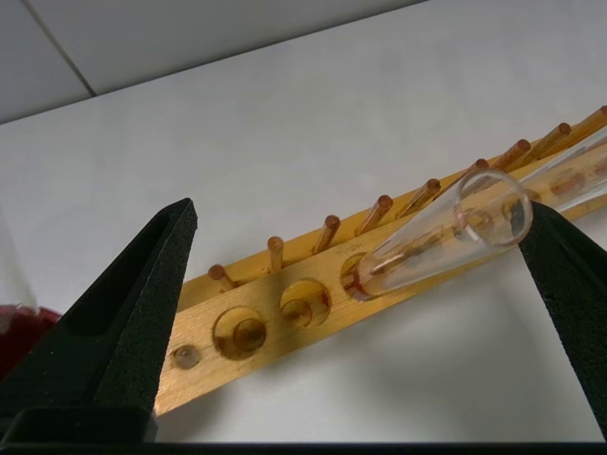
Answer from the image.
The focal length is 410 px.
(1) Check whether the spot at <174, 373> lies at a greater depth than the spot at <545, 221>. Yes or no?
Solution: Yes
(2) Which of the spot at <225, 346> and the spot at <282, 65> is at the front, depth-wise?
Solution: The spot at <225, 346>
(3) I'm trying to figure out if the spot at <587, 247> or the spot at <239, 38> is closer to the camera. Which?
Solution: The spot at <587, 247>
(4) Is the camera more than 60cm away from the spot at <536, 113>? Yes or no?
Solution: No
